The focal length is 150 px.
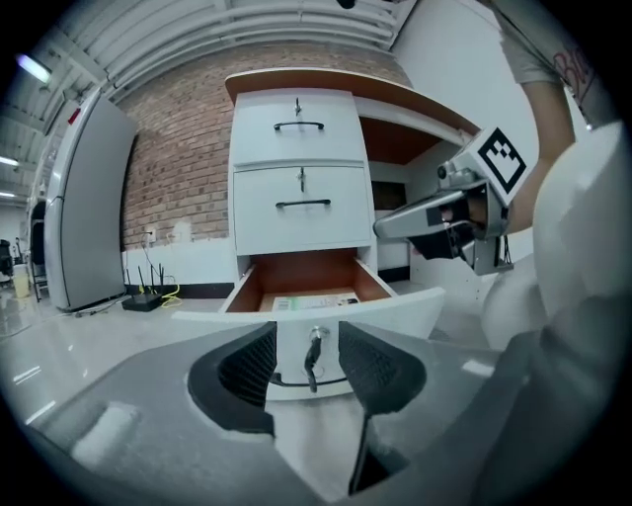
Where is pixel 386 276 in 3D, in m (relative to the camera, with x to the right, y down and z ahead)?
(0.457, 0.157, 0.860)

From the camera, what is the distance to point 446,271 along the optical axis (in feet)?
1.856

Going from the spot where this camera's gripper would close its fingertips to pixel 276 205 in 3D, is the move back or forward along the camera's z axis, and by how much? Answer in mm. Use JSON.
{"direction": "forward", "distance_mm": 184}

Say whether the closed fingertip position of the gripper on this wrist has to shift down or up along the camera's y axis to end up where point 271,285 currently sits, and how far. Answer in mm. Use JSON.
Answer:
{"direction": "down", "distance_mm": 46}

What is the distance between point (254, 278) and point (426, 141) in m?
0.858

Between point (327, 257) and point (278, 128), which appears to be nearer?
point (278, 128)

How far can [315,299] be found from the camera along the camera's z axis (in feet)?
1.196

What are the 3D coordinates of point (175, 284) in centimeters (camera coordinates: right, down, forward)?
(-89.0, 21.6, 74.9)

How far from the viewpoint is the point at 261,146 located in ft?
0.930

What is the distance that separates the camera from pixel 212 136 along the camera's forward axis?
29.80 inches

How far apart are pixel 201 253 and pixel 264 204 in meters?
0.745

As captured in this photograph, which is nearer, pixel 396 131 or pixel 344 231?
pixel 344 231

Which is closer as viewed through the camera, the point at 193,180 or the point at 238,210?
the point at 238,210

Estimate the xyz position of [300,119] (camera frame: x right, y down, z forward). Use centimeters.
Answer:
(-2.9, -32.0, 29.1)

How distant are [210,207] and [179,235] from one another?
0.966ft

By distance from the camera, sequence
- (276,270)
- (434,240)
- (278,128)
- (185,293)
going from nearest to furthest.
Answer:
(434,240) → (278,128) → (276,270) → (185,293)

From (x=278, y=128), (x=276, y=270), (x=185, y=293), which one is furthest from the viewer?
(x=185, y=293)

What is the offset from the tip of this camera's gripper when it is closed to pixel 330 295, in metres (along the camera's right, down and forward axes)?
(0.039, 0.065, 0.276)

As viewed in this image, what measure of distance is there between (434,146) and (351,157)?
620mm

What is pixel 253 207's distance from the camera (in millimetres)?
298

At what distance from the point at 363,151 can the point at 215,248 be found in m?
0.868

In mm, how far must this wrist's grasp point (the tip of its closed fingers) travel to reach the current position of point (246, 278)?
253

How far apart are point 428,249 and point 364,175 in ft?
0.767

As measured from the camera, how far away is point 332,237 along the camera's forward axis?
32.0 centimetres

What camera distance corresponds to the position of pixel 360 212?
324 mm

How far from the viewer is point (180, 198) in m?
0.758

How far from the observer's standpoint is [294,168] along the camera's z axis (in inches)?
11.98
